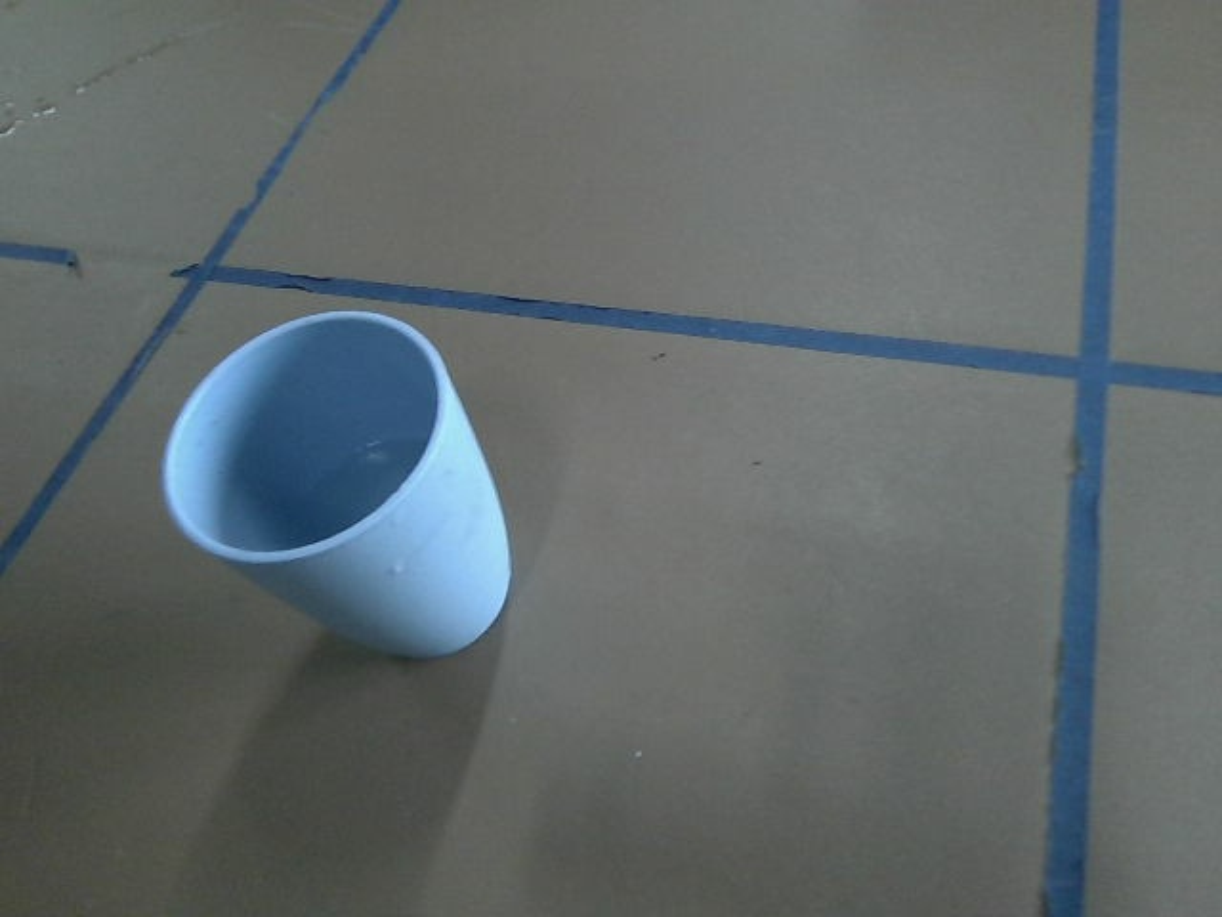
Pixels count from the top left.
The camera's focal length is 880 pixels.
true width of the light blue cup near (325,469): 7.7 centimetres
the light blue cup near (325,469) depth estimate: 29.3 centimetres
longest side of the light blue cup near (325,469): 11.1 centimetres
